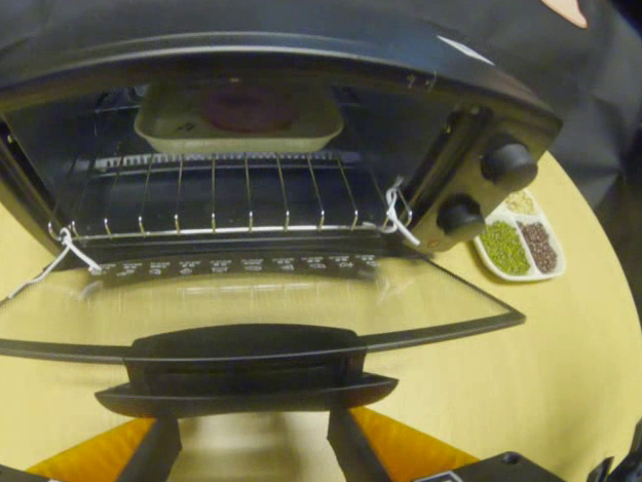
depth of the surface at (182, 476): 0.141 m
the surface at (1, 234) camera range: 0.202 m
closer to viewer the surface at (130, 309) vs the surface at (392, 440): The surface at (392, 440)
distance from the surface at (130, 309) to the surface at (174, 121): 0.175 m
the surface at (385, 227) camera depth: 0.234 m
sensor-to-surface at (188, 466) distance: 0.147 m
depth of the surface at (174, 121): 0.236 m
